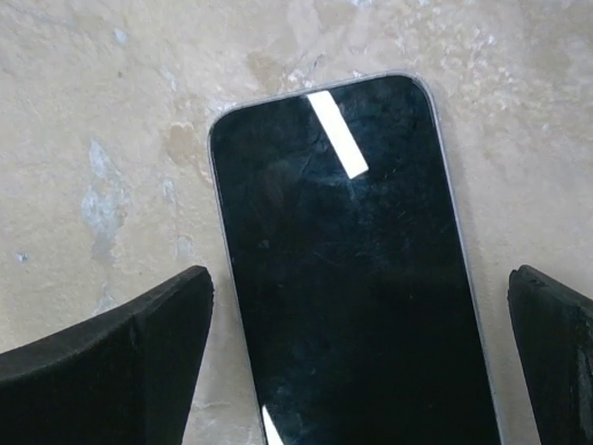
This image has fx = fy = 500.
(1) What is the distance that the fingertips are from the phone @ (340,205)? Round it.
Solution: 2cm.
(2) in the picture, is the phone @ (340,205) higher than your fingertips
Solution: Yes.
